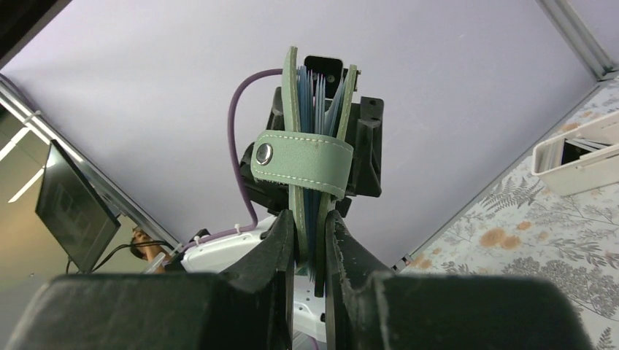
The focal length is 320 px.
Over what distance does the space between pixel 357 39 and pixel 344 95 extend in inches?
24.94

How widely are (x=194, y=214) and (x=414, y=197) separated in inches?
21.07

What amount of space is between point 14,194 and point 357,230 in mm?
2826

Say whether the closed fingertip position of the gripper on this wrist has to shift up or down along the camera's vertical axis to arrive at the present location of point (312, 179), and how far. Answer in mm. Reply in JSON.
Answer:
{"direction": "up", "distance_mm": 18}

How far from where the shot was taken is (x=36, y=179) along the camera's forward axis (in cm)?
233.4

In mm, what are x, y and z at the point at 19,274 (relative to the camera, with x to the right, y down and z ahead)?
(-2007, 657, 2140)

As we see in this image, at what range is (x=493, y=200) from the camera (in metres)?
0.640

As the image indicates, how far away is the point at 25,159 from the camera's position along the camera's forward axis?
2.320 meters

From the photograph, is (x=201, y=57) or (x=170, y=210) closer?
(x=201, y=57)

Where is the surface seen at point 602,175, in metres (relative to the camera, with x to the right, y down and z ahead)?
(0.427, -0.005, 0.460)

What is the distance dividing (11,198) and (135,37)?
100.39 inches

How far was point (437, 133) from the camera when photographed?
753 mm

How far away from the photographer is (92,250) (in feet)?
2.230

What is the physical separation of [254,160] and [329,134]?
0.120 ft

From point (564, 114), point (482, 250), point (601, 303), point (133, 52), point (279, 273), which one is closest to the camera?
point (279, 273)

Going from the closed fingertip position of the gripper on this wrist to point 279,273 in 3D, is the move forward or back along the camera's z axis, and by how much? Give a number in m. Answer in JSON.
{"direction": "back", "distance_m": 0.073}

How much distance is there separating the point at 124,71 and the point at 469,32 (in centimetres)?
78.7

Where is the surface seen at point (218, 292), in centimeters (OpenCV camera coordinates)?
(-1.1, 1.3, 3.7)

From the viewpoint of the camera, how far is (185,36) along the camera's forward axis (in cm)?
69.2

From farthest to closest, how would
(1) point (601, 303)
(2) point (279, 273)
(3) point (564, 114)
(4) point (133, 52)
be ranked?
(3) point (564, 114)
(4) point (133, 52)
(1) point (601, 303)
(2) point (279, 273)

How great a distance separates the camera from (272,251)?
9.3 centimetres

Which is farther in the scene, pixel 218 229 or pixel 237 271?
pixel 218 229

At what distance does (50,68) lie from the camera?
690 millimetres

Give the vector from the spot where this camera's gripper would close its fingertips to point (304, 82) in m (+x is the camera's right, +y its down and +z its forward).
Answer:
(-0.003, -0.062, -0.005)

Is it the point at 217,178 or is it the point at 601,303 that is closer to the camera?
the point at 601,303

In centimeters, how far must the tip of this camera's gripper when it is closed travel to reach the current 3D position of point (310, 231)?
1.7

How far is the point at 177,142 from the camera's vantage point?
727 mm
